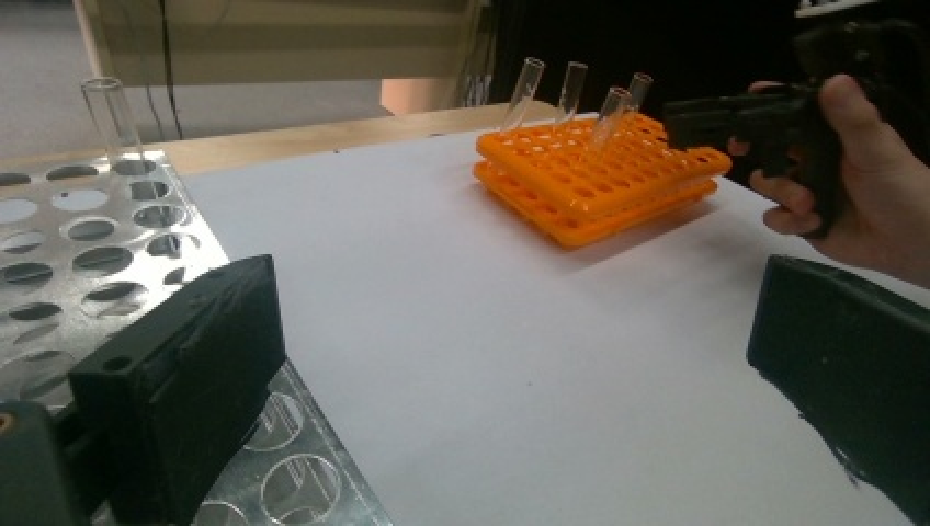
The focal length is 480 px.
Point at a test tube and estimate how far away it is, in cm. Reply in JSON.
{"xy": [101, 88], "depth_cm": 20.2}
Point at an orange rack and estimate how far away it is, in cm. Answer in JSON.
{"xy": [582, 191], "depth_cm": 35.9}
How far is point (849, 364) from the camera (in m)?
0.07
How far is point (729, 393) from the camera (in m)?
0.28
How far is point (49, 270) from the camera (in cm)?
16.6
